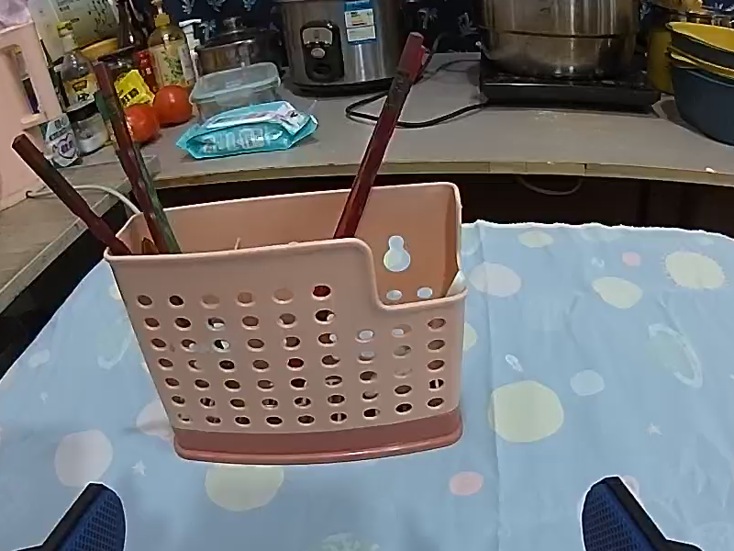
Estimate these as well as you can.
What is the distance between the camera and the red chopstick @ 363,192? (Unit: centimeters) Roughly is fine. It's roughly 29 cm from the lens.
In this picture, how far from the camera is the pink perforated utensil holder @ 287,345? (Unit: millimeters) Somewhere near 294 mm.
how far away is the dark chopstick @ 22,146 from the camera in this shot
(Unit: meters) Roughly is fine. 0.23 m from the camera.
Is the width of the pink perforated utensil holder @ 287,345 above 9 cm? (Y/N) Y
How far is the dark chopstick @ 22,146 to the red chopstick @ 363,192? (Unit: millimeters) Around 176 mm.
